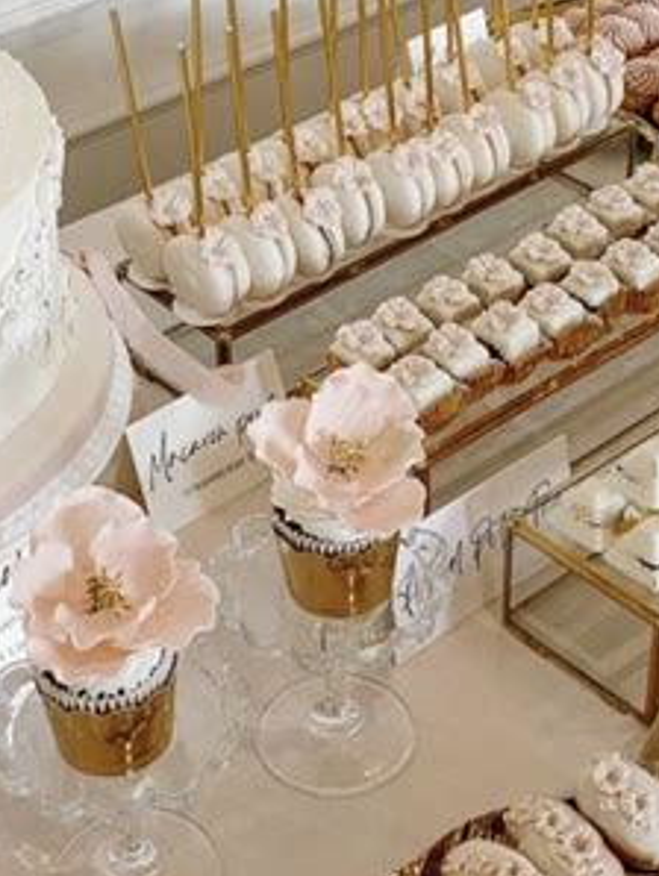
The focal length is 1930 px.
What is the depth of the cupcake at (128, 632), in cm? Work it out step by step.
Edges: (107, 488), (107, 781)
Actual size ≈ 13.2 cm
Size in pixels = 781 - 488 = 293 px
Depth = focal length × actual size / size in pixels = 1930 × 13.2 / 293 = 86.9 cm
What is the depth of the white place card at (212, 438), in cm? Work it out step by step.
Edges: (135, 472), (283, 392)
Actual size ≈ 10.5 cm
Size in pixels = √((283 - 135)² + (472 - 392)²) = 168 px
Depth = focal length × actual size / size in pixels = 1930 × 10.5 / 168 = 120.6 cm
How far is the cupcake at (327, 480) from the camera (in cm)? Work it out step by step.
Edges: (322, 379), (381, 616)
Actual size ≈ 12.0 cm
Size in pixels = √((381 - 322)² + (616 - 379)²) = 244 px
Depth = focal length × actual size / size in pixels = 1930 × 12.0 / 244 = 94.9 cm
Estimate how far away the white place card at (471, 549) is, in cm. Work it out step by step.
Edges: (563, 436), (400, 664)
Actual size ≈ 16.5 cm
Size in pixels = √((563 - 400)² + (664 - 436)²) = 280 px
Depth = focal length × actual size / size in pixels = 1930 × 16.5 / 280 = 113.7 cm
